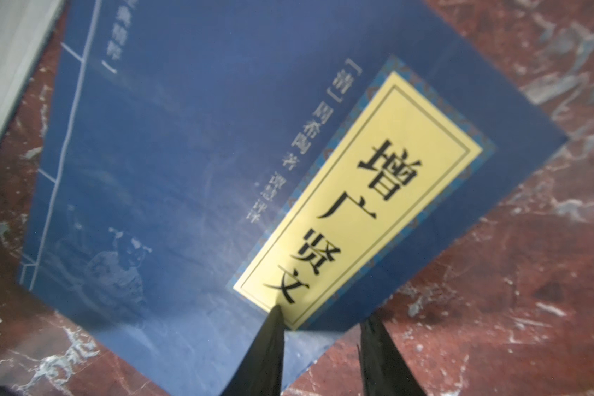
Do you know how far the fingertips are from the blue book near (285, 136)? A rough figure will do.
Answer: ~3 in
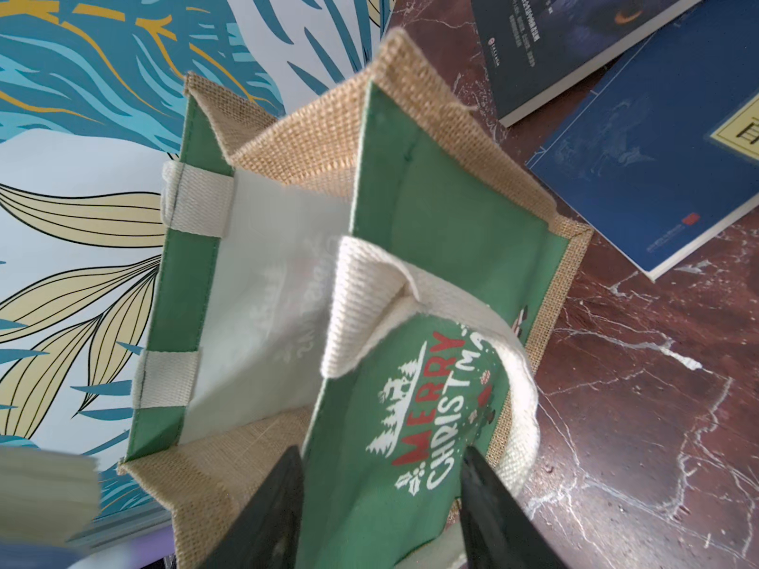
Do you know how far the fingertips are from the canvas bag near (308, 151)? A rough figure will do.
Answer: ~4 in
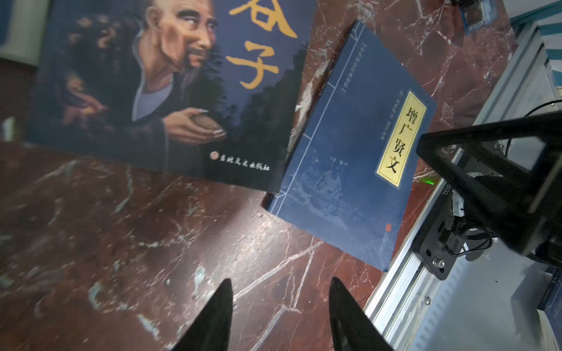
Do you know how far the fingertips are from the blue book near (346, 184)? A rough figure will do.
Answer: ~5 in
